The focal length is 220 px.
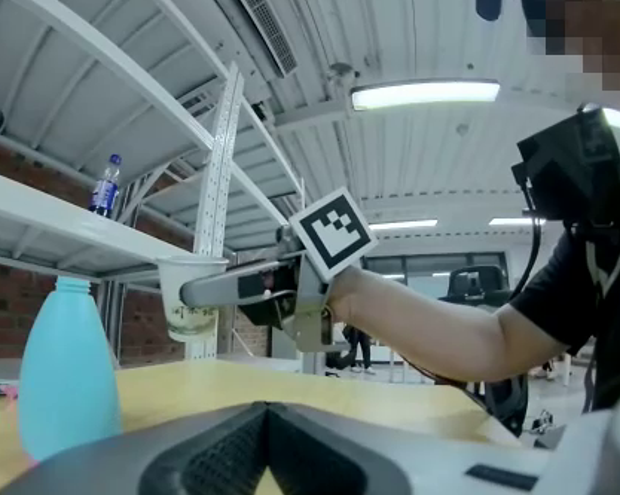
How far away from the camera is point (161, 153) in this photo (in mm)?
713

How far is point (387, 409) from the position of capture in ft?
0.88

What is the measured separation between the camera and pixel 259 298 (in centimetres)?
20.2

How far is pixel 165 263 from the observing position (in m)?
0.19

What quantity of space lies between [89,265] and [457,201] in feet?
14.37

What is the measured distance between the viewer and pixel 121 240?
349mm

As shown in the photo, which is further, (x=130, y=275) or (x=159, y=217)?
(x=159, y=217)

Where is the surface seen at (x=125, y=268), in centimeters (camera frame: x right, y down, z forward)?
(-62.1, 4.7, 60.7)

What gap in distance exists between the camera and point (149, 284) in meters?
0.91

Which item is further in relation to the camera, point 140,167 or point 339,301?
point 140,167

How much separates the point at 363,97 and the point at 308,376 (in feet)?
6.30

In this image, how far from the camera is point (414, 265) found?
5257mm

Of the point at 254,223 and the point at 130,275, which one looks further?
the point at 254,223

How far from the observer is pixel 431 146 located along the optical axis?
2.63 meters

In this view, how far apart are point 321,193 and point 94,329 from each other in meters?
3.73

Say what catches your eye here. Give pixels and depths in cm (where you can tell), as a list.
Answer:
- container (66, 367)
- cup (188, 326): 19.4 cm

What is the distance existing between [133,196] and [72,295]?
1116 millimetres

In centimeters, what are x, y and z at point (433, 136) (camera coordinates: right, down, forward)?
(144.1, -132.2, 247.3)
